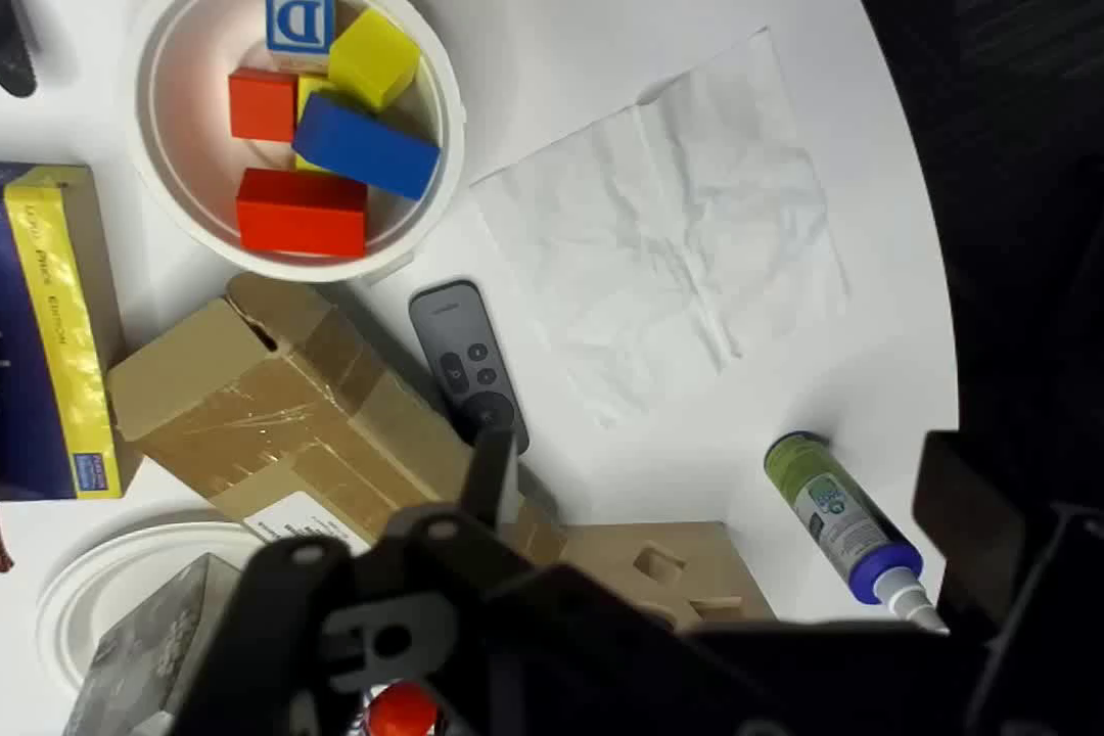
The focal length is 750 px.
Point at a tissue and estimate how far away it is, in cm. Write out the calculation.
Pixel: (669, 226)
Edge pixels: (528, 319), (814, 168)
Size in the image = √((814 − 528)² + (319 − 168)²) = 323 px
Real size ≈ 21.2 cm
Depth = focal length × real size ÷ size in the image = 750 × 21.2 ÷ 323 = 49.2 cm
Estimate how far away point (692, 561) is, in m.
0.568
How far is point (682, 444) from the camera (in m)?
0.577
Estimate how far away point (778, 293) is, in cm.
52.8
